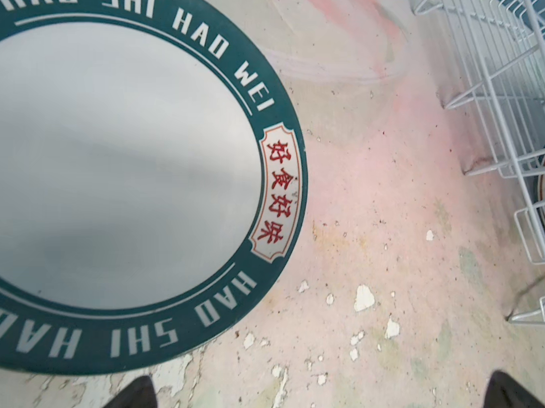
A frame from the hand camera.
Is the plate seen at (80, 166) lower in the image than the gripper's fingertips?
no
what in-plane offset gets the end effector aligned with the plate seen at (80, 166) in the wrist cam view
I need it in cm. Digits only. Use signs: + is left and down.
11.1, -2.8
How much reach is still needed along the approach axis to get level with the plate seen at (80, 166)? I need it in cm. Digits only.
8.8
